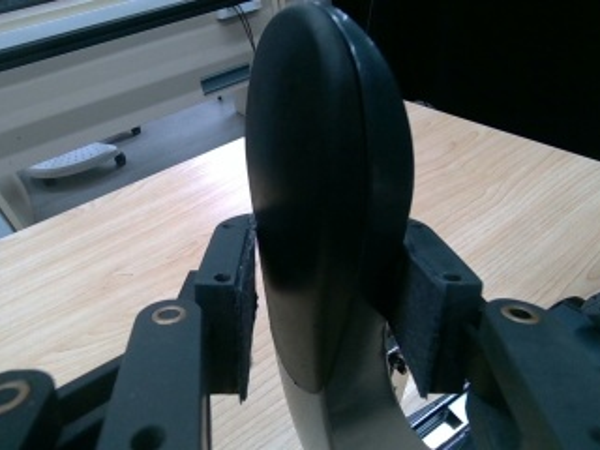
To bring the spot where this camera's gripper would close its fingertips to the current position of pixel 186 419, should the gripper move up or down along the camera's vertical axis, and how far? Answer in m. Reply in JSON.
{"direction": "down", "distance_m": 0.017}

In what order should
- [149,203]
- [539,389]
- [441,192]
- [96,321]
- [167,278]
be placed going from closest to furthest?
1. [539,389]
2. [96,321]
3. [167,278]
4. [441,192]
5. [149,203]

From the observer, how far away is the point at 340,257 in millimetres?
82

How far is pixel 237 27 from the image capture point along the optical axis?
158.0 centimetres

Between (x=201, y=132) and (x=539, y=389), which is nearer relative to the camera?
(x=539, y=389)

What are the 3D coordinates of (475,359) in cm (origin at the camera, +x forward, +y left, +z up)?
(7.2, -3.0, -2.3)

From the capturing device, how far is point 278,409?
28.3cm

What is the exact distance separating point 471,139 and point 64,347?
0.518 meters

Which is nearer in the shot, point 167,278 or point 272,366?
point 272,366

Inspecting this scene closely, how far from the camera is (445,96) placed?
143.3cm

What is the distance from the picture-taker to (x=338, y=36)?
77mm

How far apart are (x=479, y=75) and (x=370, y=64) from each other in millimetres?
1370

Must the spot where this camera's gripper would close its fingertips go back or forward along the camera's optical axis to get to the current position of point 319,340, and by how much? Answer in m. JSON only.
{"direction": "back", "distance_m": 0.025}

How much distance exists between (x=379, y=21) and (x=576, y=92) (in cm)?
62.6

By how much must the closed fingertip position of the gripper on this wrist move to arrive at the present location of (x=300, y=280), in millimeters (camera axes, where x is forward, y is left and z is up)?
(-24, 3, -5)

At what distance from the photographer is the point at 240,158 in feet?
1.890

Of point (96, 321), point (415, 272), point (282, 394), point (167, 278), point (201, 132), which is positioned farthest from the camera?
point (201, 132)

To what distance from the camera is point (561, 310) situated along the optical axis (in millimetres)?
305

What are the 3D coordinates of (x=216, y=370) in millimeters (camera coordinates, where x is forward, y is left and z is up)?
(79, 16, -29)

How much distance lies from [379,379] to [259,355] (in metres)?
0.239

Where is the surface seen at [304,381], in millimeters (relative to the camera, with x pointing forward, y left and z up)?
(97, -1, -37)

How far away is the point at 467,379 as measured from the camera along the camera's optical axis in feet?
0.246

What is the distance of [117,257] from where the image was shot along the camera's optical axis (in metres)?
0.433

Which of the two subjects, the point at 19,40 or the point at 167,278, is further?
the point at 19,40

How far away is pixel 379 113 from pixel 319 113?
0.037ft

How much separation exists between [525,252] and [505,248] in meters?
0.016

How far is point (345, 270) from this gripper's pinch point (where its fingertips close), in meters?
0.031
